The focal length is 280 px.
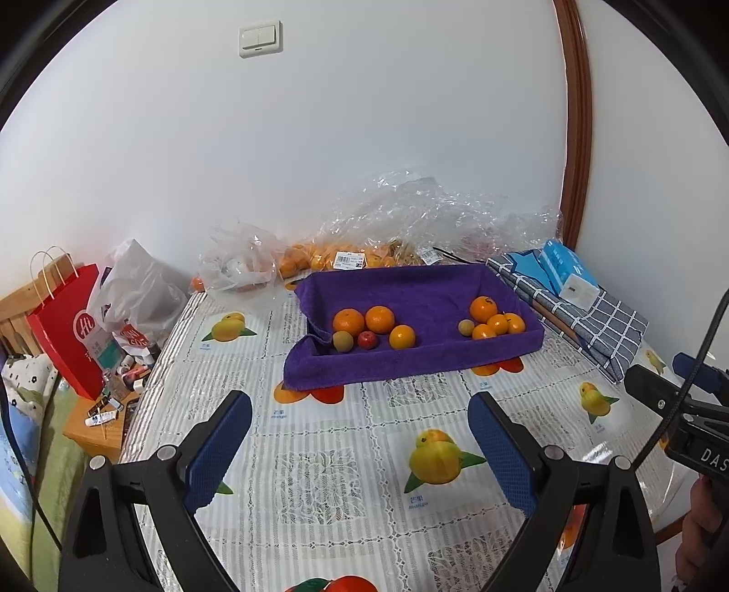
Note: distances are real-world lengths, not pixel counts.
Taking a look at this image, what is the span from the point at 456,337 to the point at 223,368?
32.0cm

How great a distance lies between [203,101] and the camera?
38.0 cm

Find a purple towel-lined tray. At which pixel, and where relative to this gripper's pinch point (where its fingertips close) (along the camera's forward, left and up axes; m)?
(424, 360), offset (0.188, -0.075, -0.017)

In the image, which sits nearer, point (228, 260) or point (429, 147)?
point (228, 260)

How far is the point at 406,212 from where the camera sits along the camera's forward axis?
1.845ft

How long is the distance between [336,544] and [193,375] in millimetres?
278

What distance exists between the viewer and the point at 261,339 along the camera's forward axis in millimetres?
383

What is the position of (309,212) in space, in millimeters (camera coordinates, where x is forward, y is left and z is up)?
(565, 109, 222)

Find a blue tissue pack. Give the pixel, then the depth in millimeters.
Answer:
(568,270), 396 millimeters

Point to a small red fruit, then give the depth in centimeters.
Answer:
(368,339), 35.3 centimeters

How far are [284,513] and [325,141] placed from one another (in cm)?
60.3

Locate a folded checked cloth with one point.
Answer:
(588, 319)

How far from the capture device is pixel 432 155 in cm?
53.1

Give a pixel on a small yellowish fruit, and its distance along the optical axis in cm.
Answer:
[466, 327], 37.2 cm

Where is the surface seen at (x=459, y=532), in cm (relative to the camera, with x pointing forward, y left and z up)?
(17.5, -8.5, -18.4)

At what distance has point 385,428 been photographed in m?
0.272

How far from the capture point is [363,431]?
26.9 centimetres

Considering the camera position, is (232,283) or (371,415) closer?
(371,415)

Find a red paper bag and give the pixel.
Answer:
(69,333)

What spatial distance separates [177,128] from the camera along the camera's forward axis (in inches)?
15.64

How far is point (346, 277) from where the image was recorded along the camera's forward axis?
467 millimetres

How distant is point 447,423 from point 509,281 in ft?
1.001
